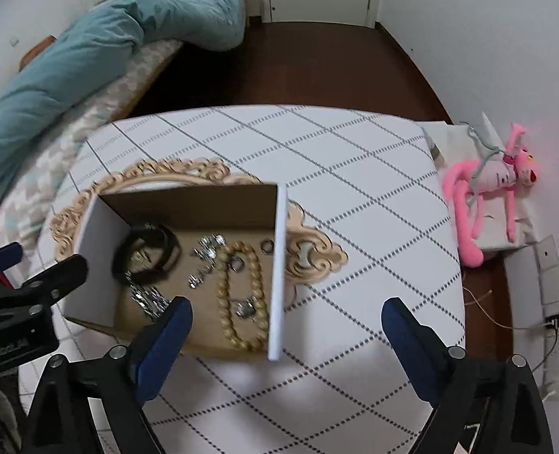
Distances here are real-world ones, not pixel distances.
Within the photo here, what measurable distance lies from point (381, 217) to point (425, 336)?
0.185m

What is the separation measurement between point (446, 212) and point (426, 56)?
4.075 ft

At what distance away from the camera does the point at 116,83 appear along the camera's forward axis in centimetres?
43.0

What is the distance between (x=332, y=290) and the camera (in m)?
0.211

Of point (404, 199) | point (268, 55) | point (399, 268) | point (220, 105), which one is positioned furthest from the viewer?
point (268, 55)

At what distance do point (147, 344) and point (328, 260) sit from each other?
178mm

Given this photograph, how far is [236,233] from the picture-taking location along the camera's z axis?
0.777ft

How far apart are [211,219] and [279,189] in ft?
0.270

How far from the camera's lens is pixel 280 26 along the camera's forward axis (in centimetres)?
150.9

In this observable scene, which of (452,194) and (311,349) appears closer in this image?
(311,349)

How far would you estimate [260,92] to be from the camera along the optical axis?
1052mm

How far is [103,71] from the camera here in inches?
14.50

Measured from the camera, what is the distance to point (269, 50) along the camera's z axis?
1270 mm

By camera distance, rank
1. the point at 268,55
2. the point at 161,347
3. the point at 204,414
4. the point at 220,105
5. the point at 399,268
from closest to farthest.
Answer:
the point at 161,347, the point at 204,414, the point at 399,268, the point at 220,105, the point at 268,55

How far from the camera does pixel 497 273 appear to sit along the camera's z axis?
560mm

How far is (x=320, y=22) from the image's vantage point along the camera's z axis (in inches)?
60.70

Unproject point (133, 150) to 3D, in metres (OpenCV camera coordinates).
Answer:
(-0.214, -0.112, 0.308)

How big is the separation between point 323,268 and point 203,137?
22.6cm

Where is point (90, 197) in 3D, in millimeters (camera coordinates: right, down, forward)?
(-267, -43, 277)

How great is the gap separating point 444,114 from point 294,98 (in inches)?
27.40

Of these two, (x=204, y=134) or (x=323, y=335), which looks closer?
(x=323, y=335)

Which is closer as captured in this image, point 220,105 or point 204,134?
point 204,134

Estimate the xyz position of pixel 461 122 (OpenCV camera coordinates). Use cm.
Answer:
(72.6, -42.4, 74.3)
